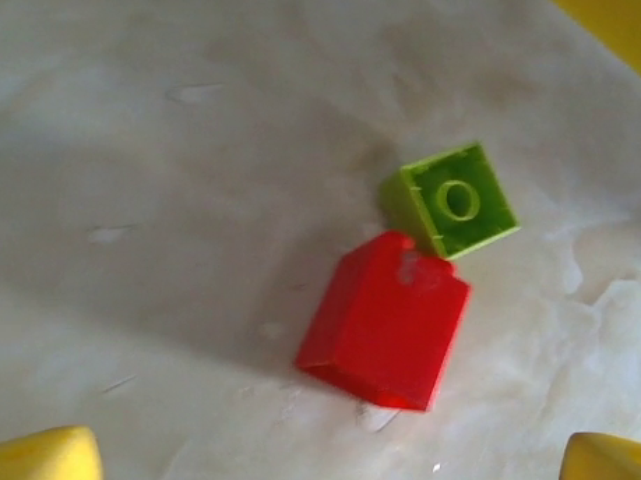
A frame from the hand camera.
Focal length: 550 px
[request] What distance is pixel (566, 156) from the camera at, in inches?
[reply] 8.6 in
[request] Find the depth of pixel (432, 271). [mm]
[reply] 151 mm
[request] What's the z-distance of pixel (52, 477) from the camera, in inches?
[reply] 3.1 in
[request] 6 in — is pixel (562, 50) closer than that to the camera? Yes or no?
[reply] no
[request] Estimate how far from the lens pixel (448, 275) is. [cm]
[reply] 15.3 cm
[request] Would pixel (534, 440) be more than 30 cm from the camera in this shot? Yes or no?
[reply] no
